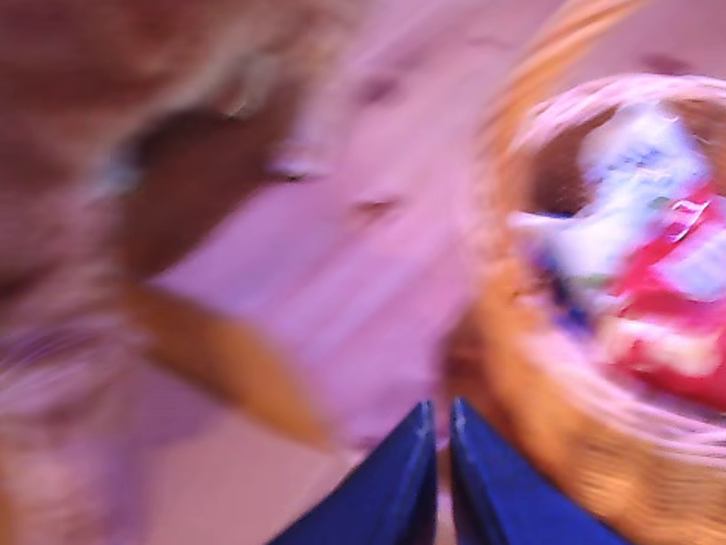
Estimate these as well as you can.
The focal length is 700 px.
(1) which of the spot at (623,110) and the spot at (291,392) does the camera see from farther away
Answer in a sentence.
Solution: In this photo, of the spot at (623,110) and the spot at (291,392), the more distant one is the spot at (291,392).
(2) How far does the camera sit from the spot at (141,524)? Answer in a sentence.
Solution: Judging by eye, the spot at (141,524) is 356mm from the camera.
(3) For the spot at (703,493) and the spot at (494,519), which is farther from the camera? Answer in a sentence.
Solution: Seen from the camera, of the spot at (703,493) and the spot at (494,519) the further one is the spot at (703,493).
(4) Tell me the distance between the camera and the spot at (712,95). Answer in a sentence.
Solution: The estimated depth of the spot at (712,95) from the camera is 332mm.
